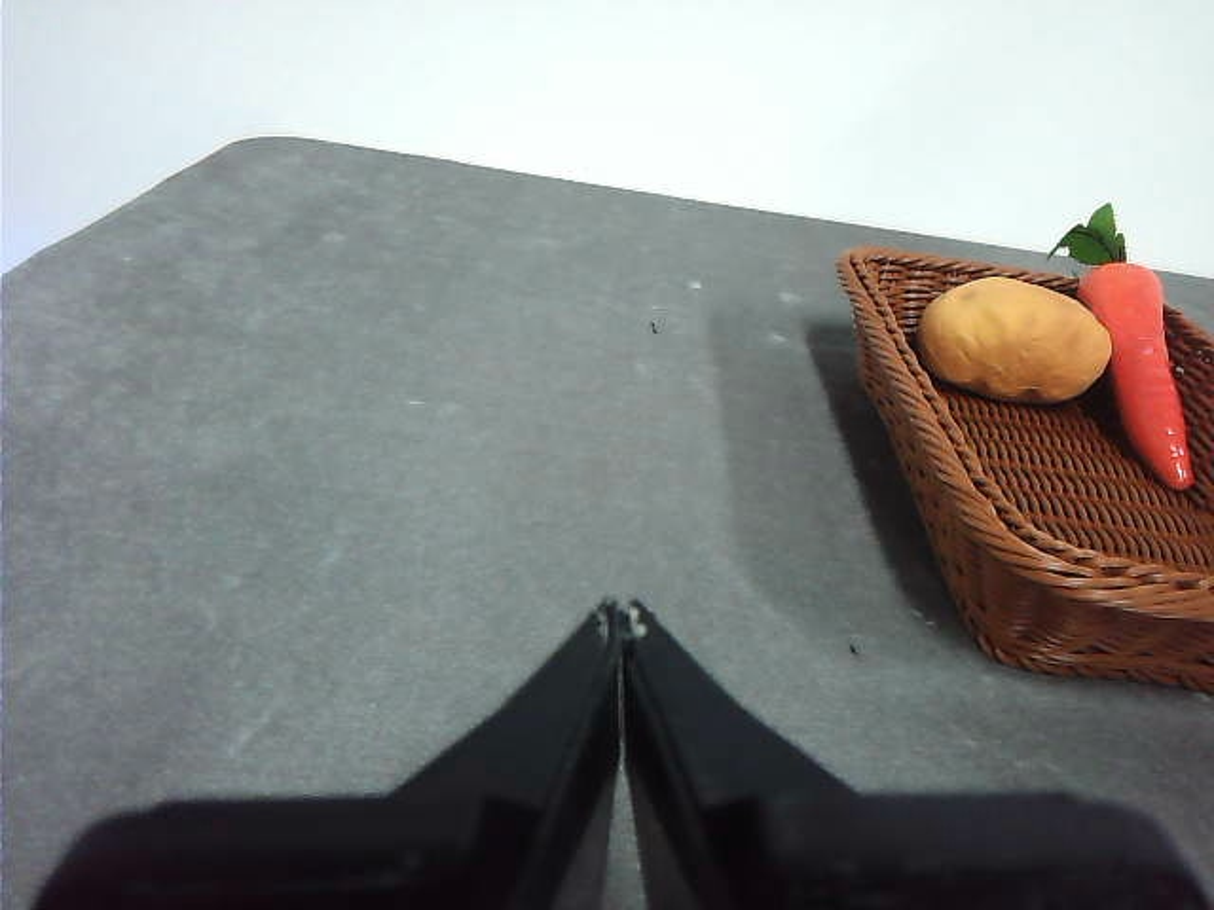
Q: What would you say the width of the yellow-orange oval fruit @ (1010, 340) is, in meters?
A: My estimate is 0.060 m.
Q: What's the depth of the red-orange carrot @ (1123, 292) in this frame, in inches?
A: Somewhere near 17.8 in.
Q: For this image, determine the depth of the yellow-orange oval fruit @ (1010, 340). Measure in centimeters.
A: The camera is 43.0 cm from the yellow-orange oval fruit @ (1010, 340).
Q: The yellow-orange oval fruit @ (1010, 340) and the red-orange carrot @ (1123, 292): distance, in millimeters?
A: Approximately 79 mm.
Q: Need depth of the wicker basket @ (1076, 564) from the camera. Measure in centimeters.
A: Its depth is about 25.8 cm.
